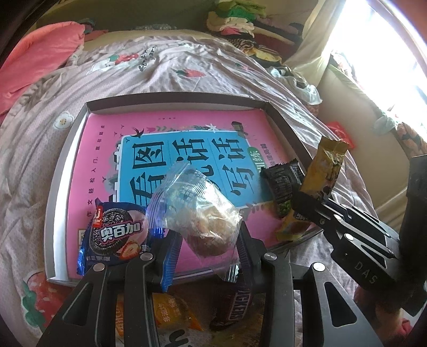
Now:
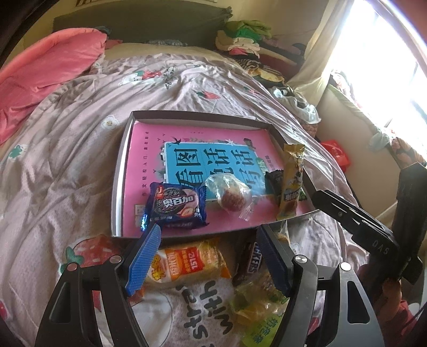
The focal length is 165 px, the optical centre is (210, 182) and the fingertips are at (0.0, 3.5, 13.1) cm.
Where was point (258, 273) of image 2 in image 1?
[242, 322]
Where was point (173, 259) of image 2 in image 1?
[119, 314]
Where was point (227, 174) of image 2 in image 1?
[196, 179]
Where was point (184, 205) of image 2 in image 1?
[127, 238]
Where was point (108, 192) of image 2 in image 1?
[44, 218]
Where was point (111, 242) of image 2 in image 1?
[51, 283]
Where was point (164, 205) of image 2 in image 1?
[102, 238]
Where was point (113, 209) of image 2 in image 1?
[48, 242]
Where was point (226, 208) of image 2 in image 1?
[188, 236]
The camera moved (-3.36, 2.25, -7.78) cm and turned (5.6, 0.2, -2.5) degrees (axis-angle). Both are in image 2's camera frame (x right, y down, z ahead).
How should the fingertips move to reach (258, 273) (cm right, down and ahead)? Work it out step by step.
In image 1: (242, 322)
Lens distortion: too large to triangulate
Estimated depth: about 16.6 cm
Right of the camera: about 5.6 cm
Down from the camera: about 10.5 cm
Offset = (right, down, depth) - fingertips = (5.6, 10.5, 16.6) - (0.0, 3.5, 13.1) = (5.6, 7.0, 3.5) cm
Would closing now pinch that exact spot? no
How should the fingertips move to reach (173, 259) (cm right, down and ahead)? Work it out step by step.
In image 1: (119, 314)
Lens distortion: too large to triangulate
Estimated depth: about 14.2 cm
Right of the camera: about -3.5 cm
Down from the camera: about 7.3 cm
Offset = (right, down, depth) - fingertips = (-3.5, 7.3, 14.2) - (0.0, 3.5, 13.1) = (-3.5, 3.8, 1.1) cm
Would closing now pinch that exact spot? no
